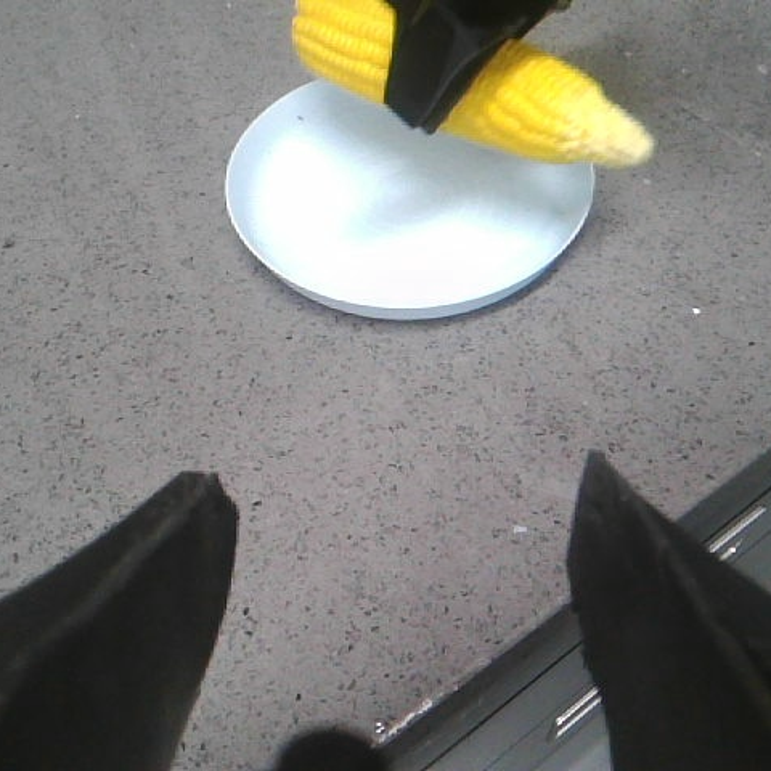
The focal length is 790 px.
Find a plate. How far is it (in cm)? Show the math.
Location: (386, 220)
Edge pixels: (228, 162), (550, 264)
Span in the image = √((550 − 228)² + (264 − 162)²) = 338 px
Real span ≈ 17.1 cm
Depth = focal length × real span ÷ span in the image = 790 × 17.1 ÷ 338 = 40.0 cm
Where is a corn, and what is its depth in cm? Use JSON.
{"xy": [535, 108], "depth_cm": 32.2}
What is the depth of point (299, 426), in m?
0.33
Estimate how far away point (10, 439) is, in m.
0.33
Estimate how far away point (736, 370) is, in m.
0.34
